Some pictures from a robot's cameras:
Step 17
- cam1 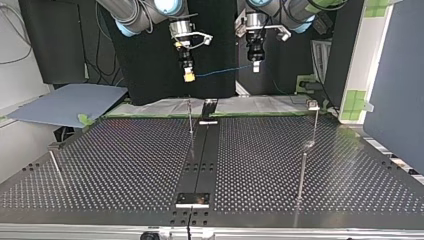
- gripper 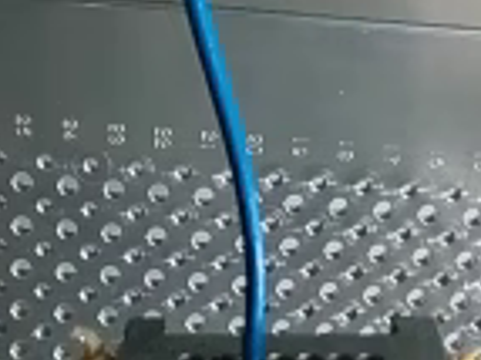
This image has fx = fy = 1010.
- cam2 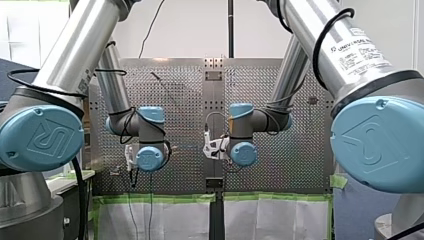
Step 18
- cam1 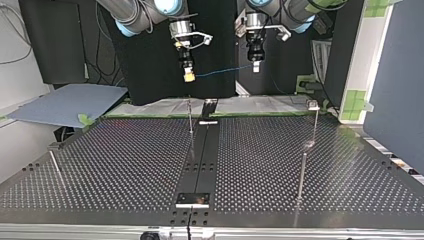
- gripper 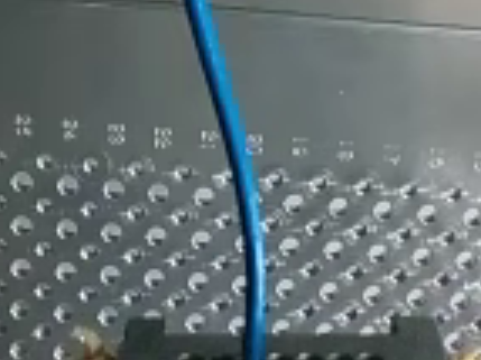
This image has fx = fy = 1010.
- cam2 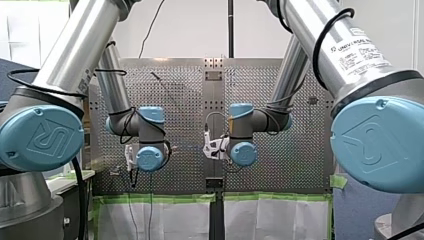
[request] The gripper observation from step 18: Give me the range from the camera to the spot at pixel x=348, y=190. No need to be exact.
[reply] 45 cm
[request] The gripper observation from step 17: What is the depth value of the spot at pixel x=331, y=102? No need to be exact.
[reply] 44 cm
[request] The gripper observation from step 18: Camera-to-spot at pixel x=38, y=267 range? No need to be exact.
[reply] 46 cm
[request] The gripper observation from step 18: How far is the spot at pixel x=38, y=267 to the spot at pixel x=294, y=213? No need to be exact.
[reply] 12 cm
